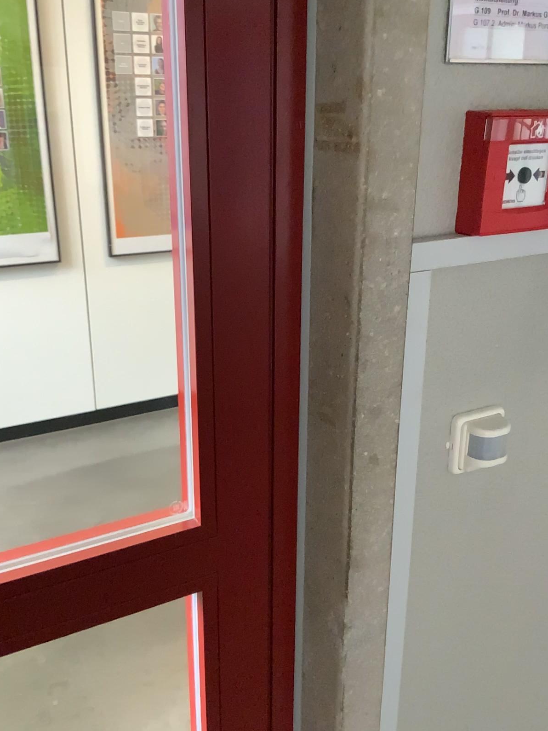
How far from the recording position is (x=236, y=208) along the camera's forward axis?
762 mm

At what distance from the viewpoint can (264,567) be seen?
0.93 m

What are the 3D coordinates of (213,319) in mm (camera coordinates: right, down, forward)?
(-66, -51, 798)

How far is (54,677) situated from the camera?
2.13 meters

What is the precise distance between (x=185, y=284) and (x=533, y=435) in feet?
1.90

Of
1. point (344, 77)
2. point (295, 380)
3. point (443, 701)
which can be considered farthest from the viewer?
point (443, 701)

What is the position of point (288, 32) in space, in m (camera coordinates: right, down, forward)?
(0.02, -0.34, 0.74)

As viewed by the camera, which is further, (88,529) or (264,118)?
(88,529)

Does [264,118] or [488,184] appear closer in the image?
[264,118]

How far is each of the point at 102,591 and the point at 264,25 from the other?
64 cm

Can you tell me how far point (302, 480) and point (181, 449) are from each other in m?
0.17

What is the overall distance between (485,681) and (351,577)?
442 millimetres

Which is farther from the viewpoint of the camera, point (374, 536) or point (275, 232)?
point (374, 536)

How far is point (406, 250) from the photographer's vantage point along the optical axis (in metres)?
0.82

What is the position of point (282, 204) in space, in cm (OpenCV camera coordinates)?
(1, -17, 79)

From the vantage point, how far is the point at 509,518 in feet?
3.60

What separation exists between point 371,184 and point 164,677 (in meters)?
1.85

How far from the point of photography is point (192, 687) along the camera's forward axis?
0.98m

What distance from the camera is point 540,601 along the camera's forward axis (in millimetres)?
1207

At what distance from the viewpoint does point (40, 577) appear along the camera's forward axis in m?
0.81

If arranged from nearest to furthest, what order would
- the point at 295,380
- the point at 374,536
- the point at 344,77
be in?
the point at 344,77
the point at 295,380
the point at 374,536

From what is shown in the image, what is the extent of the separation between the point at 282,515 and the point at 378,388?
193mm

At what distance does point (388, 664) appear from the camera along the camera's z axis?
1056 millimetres
